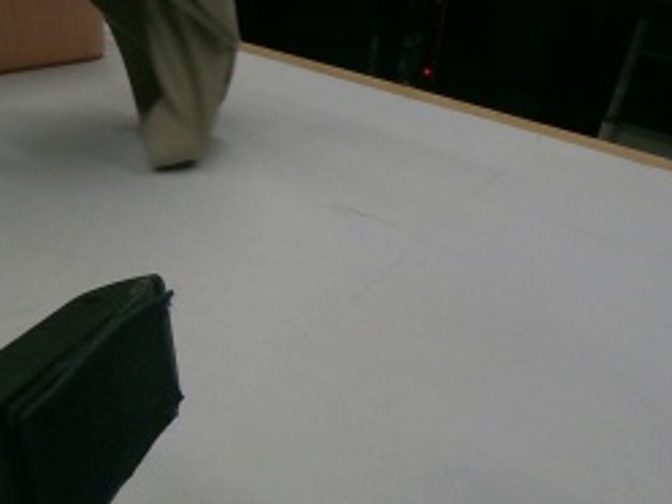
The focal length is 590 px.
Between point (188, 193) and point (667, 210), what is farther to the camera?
point (667, 210)

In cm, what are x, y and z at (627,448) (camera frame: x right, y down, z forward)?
(9.5, 6.4, 17.8)

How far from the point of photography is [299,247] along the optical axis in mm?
272

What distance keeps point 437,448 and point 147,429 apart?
0.111 m

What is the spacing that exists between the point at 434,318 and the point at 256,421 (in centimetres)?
8.5

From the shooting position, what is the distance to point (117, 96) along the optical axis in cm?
43.3

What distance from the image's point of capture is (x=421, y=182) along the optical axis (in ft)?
1.133

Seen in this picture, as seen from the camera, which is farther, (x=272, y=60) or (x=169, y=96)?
(x=272, y=60)

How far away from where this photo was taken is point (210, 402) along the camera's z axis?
187 millimetres

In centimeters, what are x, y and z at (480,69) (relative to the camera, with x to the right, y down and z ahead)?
(43.8, -54.8, 174.3)

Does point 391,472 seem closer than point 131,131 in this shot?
Yes

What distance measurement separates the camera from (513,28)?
5.359 feet

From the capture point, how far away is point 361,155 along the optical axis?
0.377 meters

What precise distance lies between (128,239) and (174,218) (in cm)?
2.7

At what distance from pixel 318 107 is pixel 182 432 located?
1.053 ft

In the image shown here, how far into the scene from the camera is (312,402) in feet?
0.620

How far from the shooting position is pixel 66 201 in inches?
11.63

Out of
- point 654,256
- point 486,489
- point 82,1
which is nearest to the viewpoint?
point 486,489

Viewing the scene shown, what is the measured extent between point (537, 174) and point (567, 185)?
2.1 cm

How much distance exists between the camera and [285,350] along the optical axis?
21.0cm

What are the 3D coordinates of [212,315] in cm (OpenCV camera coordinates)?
(-4.5, 2.4, 22.5)

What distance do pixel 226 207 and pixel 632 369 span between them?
20.1cm

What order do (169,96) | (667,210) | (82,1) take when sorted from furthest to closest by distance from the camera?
(82,1) > (667,210) > (169,96)
